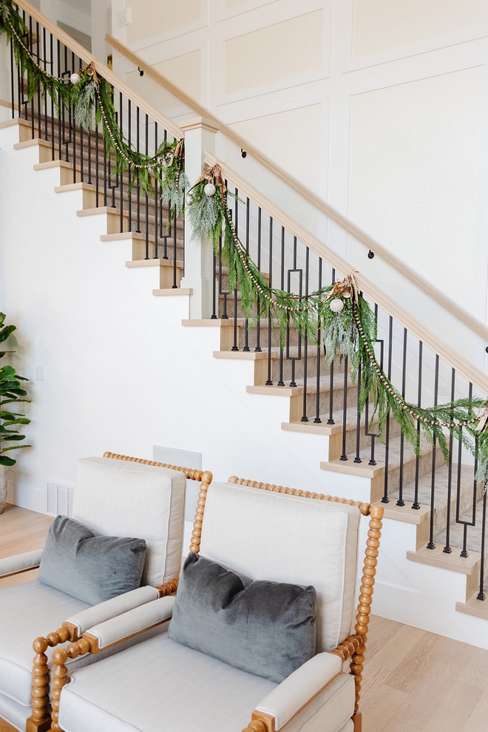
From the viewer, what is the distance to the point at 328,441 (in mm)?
3045

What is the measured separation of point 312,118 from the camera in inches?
182

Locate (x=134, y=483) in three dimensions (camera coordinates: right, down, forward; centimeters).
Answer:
(-44, 47, 233)

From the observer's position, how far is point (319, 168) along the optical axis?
4637mm

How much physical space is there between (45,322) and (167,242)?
111 cm

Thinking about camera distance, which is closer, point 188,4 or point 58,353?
point 58,353

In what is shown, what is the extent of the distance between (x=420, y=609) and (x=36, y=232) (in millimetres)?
3520

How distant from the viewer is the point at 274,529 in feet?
6.30

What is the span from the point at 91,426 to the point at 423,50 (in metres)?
3.48

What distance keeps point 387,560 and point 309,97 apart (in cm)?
352

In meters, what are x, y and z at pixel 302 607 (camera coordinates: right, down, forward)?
(0.17, 0.71, 1.72)

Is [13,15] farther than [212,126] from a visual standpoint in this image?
Yes

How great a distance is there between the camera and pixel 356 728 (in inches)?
75.6

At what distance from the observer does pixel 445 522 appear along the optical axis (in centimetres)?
322

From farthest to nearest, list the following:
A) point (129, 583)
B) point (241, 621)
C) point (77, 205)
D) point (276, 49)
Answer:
point (276, 49) → point (77, 205) → point (129, 583) → point (241, 621)

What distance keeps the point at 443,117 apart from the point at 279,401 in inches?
93.6

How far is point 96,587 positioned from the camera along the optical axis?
2164 millimetres

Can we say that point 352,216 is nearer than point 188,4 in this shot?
Yes

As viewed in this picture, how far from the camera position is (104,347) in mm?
3994

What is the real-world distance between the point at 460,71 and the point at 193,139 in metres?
1.91

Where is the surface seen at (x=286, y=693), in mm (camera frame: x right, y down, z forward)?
(111, 851, 1527)

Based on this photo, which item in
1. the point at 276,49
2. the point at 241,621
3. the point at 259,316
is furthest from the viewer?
the point at 276,49

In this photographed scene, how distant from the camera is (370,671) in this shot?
2506mm
